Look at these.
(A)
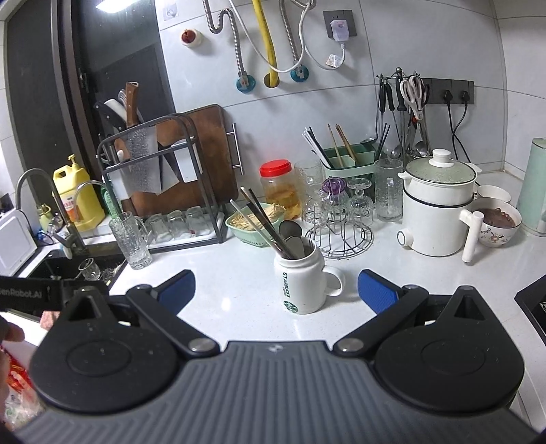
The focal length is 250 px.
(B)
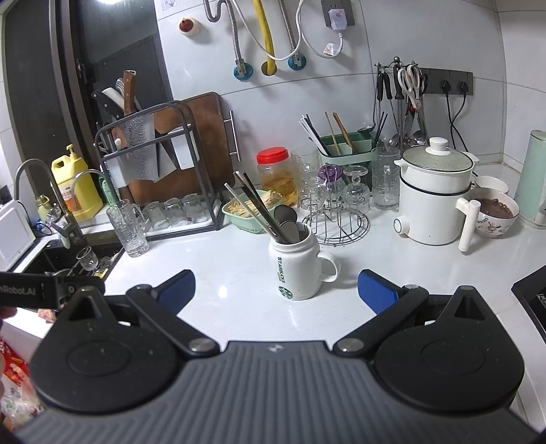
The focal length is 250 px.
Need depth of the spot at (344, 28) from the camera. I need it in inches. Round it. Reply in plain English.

It's about 21 inches away.

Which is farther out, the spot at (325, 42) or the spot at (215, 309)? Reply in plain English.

the spot at (325, 42)

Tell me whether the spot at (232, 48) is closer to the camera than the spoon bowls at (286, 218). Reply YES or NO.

NO

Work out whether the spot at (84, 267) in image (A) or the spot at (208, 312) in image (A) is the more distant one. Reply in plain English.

It's the spot at (84, 267) in image (A).

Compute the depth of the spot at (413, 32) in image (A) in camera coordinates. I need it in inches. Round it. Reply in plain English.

The spot at (413, 32) in image (A) sits about 22 inches away.

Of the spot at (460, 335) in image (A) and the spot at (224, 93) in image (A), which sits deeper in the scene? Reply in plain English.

The more distant is the spot at (224, 93) in image (A).

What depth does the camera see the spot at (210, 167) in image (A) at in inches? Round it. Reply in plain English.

Roughly 28 inches from the viewpoint.

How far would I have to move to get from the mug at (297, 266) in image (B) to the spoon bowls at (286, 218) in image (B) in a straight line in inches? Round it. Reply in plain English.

Approximately 3 inches.

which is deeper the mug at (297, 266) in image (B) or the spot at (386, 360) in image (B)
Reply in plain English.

Looks like the mug at (297, 266) in image (B).

